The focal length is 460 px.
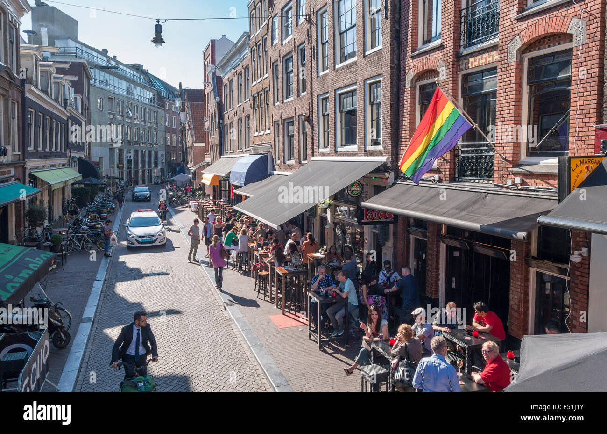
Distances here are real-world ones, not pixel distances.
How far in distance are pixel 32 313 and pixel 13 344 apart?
6.05 feet

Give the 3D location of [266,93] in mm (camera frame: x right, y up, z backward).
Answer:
(-2086, 6915, -26109)

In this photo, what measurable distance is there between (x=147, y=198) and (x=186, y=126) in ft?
91.2

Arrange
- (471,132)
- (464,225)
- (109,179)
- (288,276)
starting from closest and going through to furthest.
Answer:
(464,225) → (471,132) → (288,276) → (109,179)

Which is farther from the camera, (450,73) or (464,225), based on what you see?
(450,73)

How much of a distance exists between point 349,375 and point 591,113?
19.6 ft

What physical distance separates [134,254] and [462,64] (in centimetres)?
1649

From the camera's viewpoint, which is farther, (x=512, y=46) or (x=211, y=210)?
(x=211, y=210)

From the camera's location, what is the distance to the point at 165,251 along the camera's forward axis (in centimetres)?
2180

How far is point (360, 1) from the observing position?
14.6 metres

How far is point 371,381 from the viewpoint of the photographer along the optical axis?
7.00 metres

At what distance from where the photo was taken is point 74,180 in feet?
109

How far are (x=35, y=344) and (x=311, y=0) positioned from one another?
15591 mm

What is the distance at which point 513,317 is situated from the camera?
898cm

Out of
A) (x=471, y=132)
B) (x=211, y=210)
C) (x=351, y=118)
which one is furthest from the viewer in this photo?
(x=211, y=210)

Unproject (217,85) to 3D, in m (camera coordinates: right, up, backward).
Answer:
(-7.34, 11.15, -39.56)

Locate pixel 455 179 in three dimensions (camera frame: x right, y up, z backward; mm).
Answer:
(3560, 872, -10914)

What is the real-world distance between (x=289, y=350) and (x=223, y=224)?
10613mm

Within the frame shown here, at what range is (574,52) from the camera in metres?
7.72

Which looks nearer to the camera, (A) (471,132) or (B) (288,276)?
(A) (471,132)

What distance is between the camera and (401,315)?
10430 millimetres

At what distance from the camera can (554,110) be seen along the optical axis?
8.40 meters

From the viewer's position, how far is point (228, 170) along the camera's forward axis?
101ft
